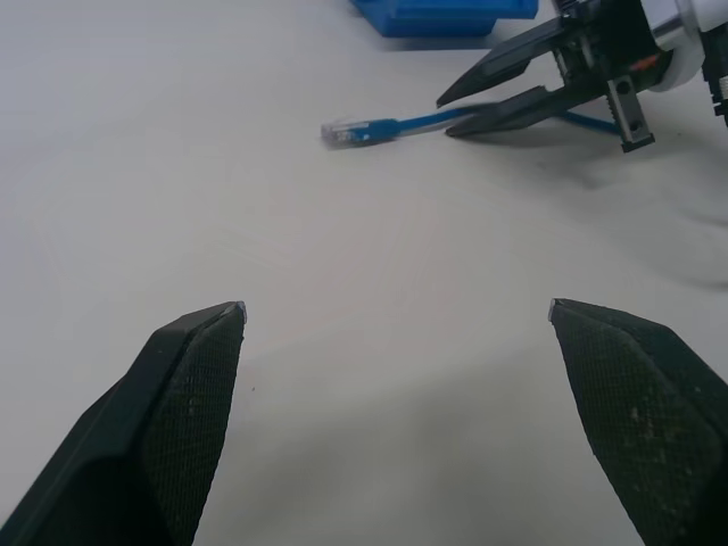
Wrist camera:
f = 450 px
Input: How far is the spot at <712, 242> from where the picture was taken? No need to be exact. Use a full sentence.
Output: The distance between the lens and the spot at <712, 242> is 23 centimeters.
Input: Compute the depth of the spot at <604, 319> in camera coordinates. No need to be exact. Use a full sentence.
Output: The spot at <604, 319> has a depth from the camera of 8 centimeters.
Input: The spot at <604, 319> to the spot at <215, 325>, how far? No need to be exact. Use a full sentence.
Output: The actual distance between the spot at <604, 319> and the spot at <215, 325> is close to 7 centimeters.
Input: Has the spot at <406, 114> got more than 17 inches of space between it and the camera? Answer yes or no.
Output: No
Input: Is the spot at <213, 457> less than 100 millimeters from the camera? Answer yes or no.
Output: Yes
